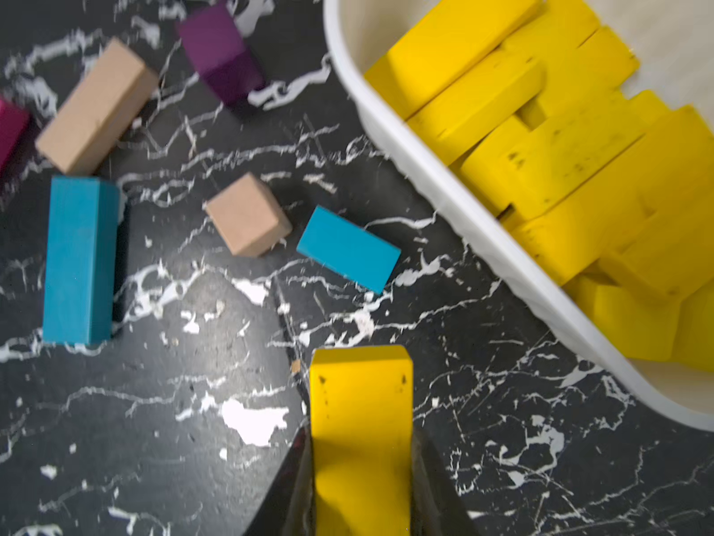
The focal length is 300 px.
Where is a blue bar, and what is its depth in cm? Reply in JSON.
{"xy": [336, 242], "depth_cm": 15.7}
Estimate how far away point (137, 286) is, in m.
0.185
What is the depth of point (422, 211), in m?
0.181
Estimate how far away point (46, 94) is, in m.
0.189
